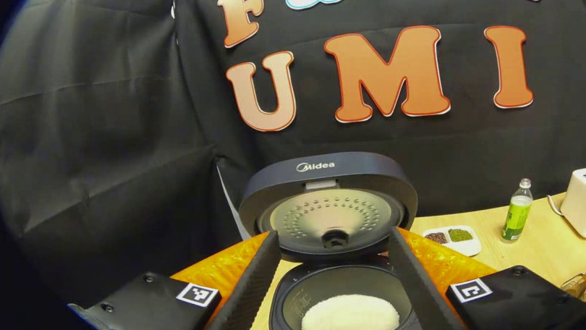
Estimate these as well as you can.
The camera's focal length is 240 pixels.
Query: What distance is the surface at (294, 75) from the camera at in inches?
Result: 27.3
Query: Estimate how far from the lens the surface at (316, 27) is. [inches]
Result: 23.3
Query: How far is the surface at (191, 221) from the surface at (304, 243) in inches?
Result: 27.6
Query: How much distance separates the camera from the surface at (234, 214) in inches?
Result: 45.2
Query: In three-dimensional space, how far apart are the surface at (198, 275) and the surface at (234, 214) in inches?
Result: 43.5
